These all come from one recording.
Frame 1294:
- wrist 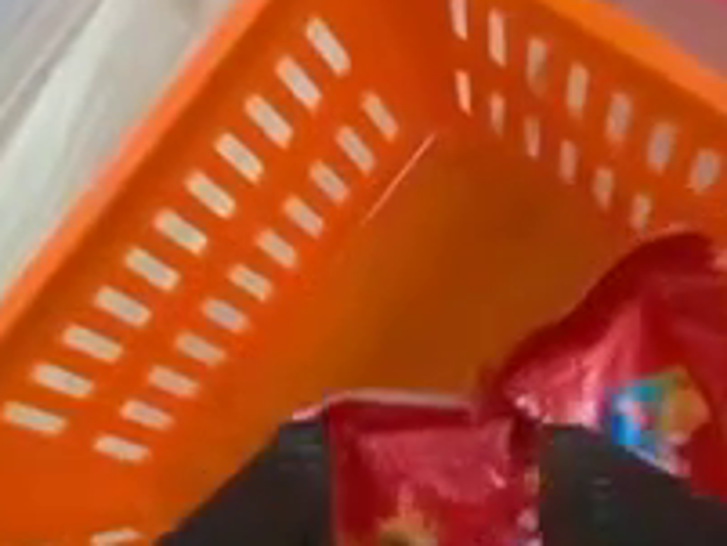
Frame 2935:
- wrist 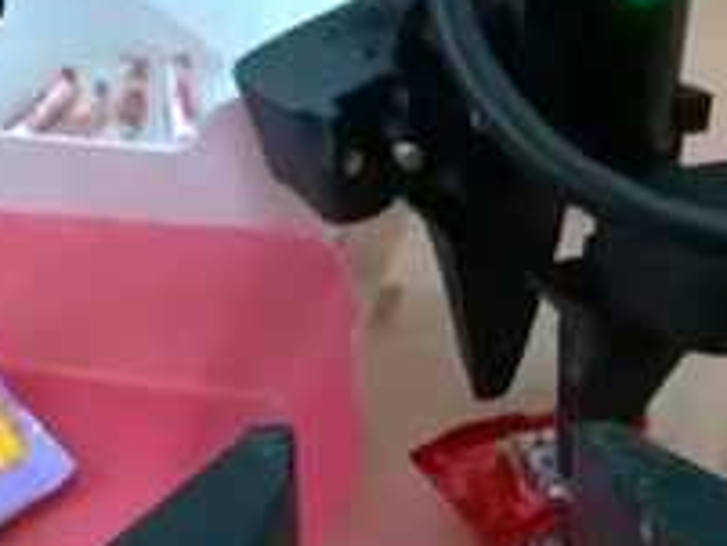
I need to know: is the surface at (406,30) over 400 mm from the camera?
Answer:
No.
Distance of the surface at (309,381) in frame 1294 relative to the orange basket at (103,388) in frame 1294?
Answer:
About 39 mm, straight-line.
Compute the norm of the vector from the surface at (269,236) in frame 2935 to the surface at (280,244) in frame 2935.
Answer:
Approximately 4 mm.
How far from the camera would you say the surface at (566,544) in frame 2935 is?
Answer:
Depth: 320 mm.
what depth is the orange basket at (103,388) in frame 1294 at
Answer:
Maybe 180 mm.
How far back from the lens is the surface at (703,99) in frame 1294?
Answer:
Depth: 144 mm.
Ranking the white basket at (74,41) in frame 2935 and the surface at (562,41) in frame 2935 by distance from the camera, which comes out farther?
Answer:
The white basket at (74,41) in frame 2935 is further away.
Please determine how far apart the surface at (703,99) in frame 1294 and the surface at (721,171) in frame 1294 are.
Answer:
My estimate is 14 mm.
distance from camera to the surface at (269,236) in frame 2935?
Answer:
The depth is 340 mm.
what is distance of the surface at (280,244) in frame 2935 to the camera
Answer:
About 340 mm from the camera.
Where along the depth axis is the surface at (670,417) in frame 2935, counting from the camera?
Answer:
Roughly 350 mm.
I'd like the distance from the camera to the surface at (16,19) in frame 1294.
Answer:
Somewhere near 233 mm.
